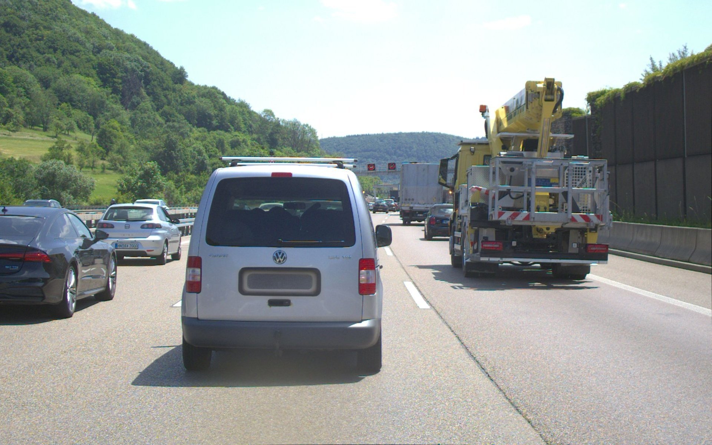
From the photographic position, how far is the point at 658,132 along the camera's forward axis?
4441 centimetres

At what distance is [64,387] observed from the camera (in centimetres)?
1024

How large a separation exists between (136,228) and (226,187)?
62.4 ft

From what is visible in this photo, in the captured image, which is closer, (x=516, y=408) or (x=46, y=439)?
(x=46, y=439)

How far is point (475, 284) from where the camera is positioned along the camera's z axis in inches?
903

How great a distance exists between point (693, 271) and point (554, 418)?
20.0 metres

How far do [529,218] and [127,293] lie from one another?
707cm

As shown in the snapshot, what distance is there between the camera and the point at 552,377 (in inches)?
433

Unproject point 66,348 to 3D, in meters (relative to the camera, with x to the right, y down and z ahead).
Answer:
(-2.93, 1.31, 12.93)

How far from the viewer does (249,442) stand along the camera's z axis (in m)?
7.96

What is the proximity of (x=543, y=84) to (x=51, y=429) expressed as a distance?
16.1 meters

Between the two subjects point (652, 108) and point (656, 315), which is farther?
point (652, 108)

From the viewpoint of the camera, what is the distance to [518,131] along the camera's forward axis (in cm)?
2391

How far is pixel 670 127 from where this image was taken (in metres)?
42.2

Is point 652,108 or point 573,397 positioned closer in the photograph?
point 573,397

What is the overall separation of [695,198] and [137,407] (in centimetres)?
3218

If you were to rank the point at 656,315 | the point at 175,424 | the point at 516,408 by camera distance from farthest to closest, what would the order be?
the point at 656,315 > the point at 516,408 > the point at 175,424

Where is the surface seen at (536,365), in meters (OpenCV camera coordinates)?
(1.70, 1.36, 11.83)

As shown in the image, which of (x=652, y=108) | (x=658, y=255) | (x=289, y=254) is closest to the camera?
(x=289, y=254)

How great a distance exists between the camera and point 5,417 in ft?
29.0

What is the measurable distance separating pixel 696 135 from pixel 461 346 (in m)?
27.4

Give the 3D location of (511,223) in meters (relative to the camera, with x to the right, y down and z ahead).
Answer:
(2.96, 0.09, 23.89)

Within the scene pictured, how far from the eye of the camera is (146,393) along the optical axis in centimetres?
987
